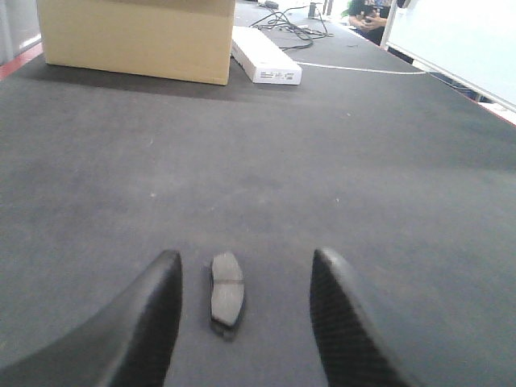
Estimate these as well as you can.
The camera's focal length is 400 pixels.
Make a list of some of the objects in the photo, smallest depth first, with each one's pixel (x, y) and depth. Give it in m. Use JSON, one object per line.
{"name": "gray oblong object", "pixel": [227, 301], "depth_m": 0.396}
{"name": "brown cardboard box", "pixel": [183, 39], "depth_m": 0.985}
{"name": "white box", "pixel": [262, 60], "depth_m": 1.151}
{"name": "whiteboard", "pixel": [472, 43], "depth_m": 1.307}

